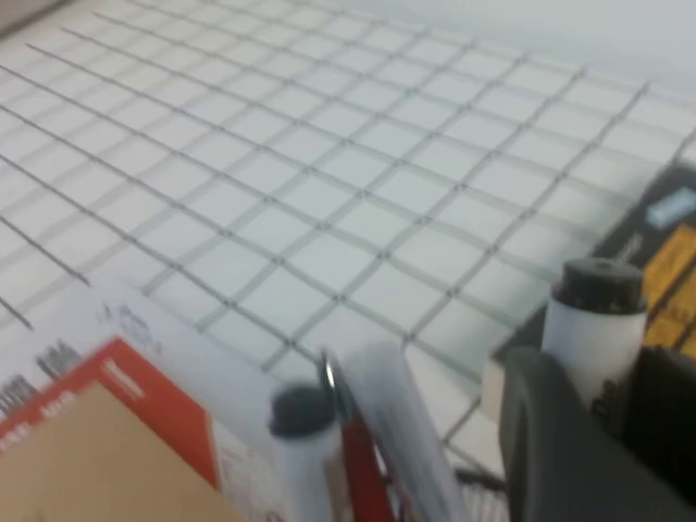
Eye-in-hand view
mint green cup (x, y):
not in view
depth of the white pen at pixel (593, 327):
106 millimetres
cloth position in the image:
not visible
